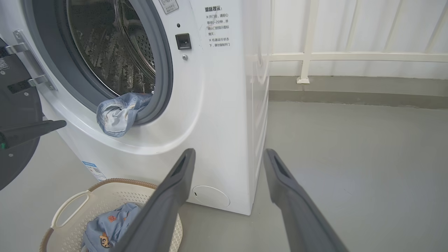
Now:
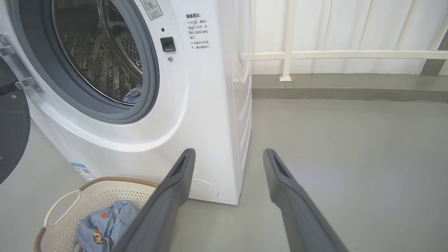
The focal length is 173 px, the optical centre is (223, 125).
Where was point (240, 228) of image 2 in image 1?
[253, 240]
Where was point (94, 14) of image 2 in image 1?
[110, 12]
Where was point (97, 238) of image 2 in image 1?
[104, 241]
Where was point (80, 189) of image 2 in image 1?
[89, 189]
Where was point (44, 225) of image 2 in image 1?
[52, 226]
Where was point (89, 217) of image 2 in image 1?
[97, 218]
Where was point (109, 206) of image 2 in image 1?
[118, 208]
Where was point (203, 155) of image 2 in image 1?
[216, 161]
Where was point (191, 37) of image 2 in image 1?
[210, 33]
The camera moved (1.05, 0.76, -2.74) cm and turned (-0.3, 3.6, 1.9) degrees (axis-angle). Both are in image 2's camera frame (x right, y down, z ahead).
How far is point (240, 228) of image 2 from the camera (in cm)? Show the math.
In image 1: (253, 240)
Lens distortion: small
With the camera's turn undone = (253, 240) rotated by (0.3, -3.6, -1.9) degrees = (246, 237)
Shift in y = 237 - 228 = 9 px, too small to triangulate
Estimated depth ~ 44.1 cm
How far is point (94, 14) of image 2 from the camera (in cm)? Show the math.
In image 1: (110, 12)
Lens distortion: too large to triangulate
Estimated depth ~ 52.9 cm
